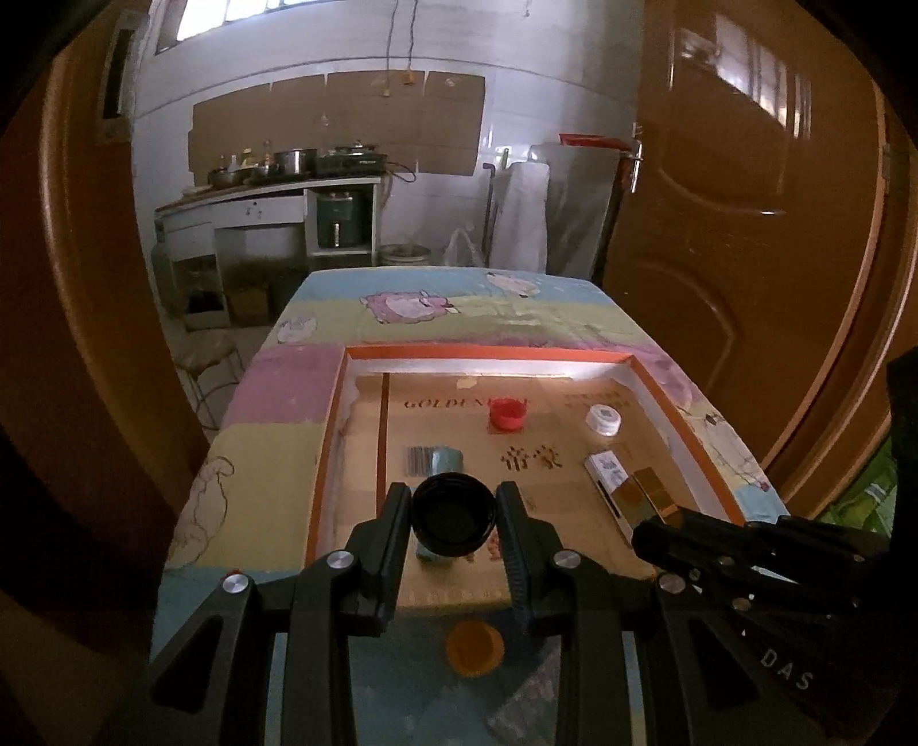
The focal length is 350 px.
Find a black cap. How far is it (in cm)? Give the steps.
Pixel: (454, 517)
Edges: (453, 472), (453, 558)
Apparent size = 558 - 472 = 86 px
Real size ≈ 3.1 cm
Distance from the camera = focal length * real size / apparent size = 350 * 3.1 / 86 = 12.6 cm
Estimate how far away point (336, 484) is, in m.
0.226
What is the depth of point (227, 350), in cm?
101.4
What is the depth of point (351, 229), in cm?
149.2
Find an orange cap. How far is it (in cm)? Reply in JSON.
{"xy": [475, 649], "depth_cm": 14.4}
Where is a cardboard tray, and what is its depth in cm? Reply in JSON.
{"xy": [488, 352], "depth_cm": 32.7}
